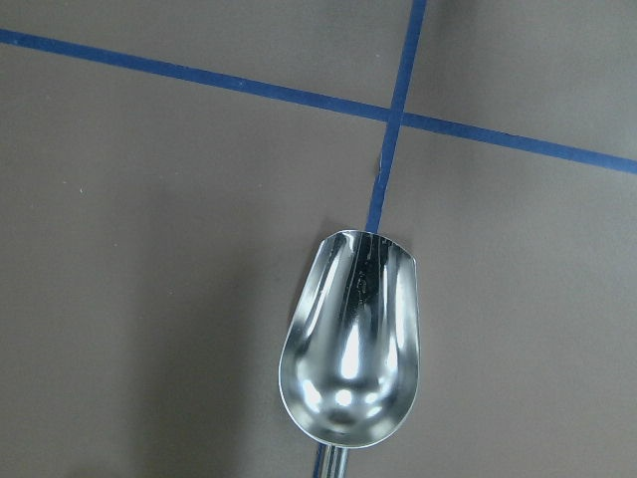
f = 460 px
Point (132, 350) to point (23, 169), how far (cm)? No need to be exact.
around 16 centimeters

Where along the depth axis is point (594, 447), counting from the camera (cm)? No need to be exact.
around 36 centimeters

distance from point (69, 263) to point (594, 447) (cm)? No need to be exact.
around 43 centimeters

What depth does the camera see point (69, 263) at (cm)? No need to be exact.
around 35 centimeters

